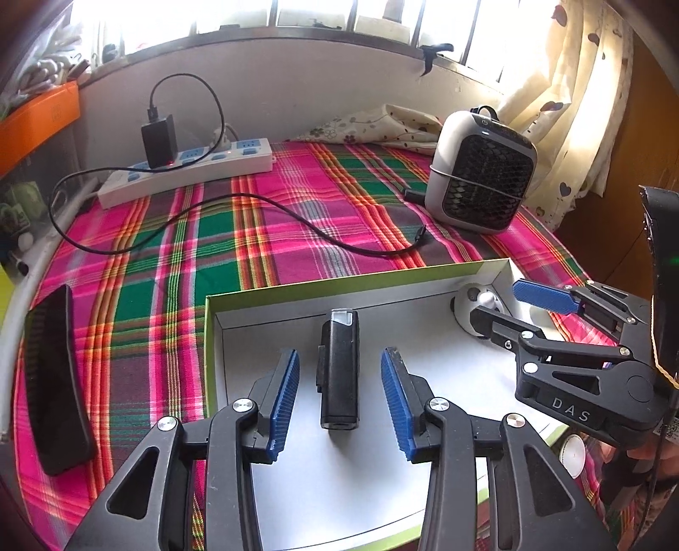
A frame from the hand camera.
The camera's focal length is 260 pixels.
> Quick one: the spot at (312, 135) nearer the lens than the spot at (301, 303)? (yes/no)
No.
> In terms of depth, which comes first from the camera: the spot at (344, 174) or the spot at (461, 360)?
spot at (461, 360)
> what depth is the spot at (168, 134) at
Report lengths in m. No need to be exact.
0.23
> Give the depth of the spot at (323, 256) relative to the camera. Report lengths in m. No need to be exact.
0.21
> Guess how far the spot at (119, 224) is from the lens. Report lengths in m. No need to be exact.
0.22
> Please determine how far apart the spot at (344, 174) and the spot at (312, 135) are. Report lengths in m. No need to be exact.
0.14
